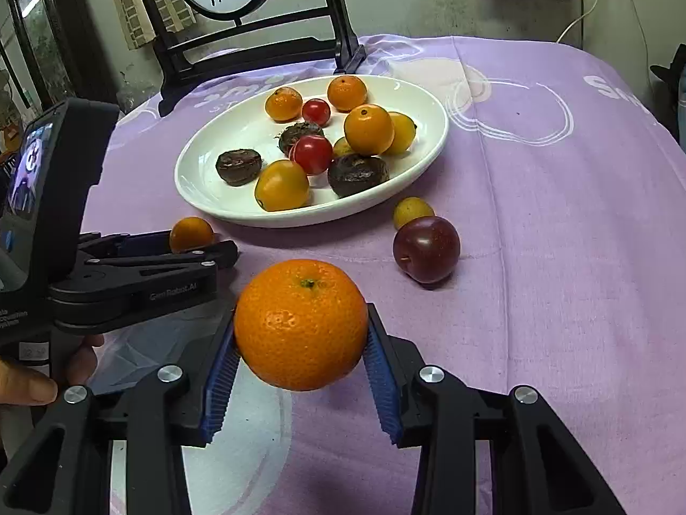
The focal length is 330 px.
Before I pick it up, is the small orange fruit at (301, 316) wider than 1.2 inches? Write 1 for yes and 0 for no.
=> 1
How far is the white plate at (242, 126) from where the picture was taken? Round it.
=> 15 inches
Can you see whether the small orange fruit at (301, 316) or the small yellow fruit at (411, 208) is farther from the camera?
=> The small yellow fruit
